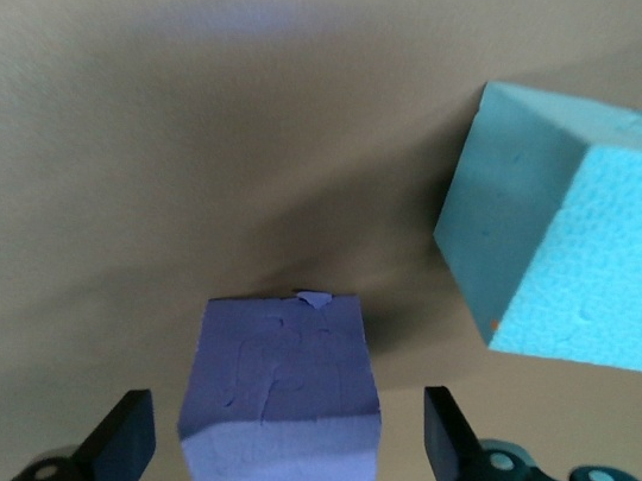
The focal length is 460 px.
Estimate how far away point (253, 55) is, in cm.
14.0
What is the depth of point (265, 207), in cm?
16.7
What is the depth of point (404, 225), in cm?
17.2
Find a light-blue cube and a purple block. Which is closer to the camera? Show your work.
Light-blue cube: at (567, 233), depth ≈ 10.3 cm
Purple block: at (278, 426), depth ≈ 13.8 cm
Compare the depths: 10.3 < 13.8
Closer: light-blue cube
